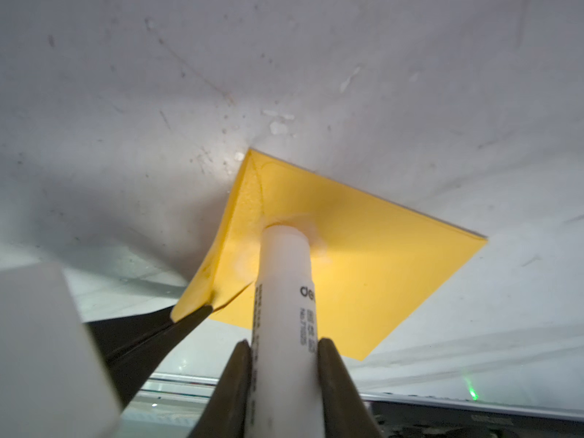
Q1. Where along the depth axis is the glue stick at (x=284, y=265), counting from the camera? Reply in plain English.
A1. The glue stick at (x=284, y=265) sits about 9.9cm away.

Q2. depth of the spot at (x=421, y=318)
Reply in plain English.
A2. Roughly 15.1cm from the viewpoint.

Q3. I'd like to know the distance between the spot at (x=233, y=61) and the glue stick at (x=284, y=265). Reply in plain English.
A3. It's about 7.0cm.

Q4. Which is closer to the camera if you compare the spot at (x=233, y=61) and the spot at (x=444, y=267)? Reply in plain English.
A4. Should be the spot at (x=233, y=61).

